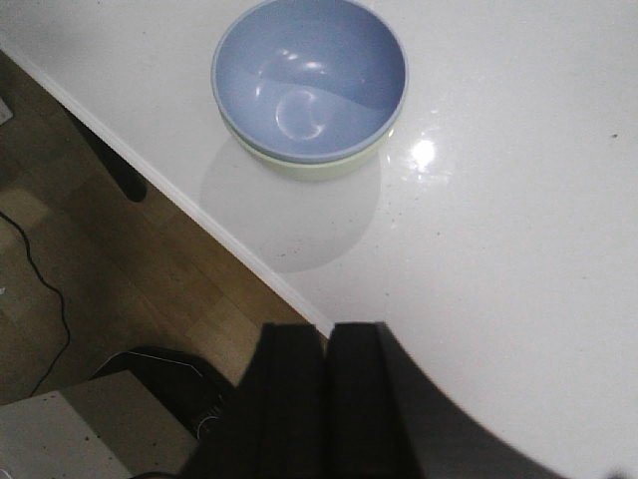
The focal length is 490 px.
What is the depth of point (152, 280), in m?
1.173
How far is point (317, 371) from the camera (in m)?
0.091
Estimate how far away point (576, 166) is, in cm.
38.5
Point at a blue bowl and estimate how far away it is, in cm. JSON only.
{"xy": [311, 75], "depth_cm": 39.8}
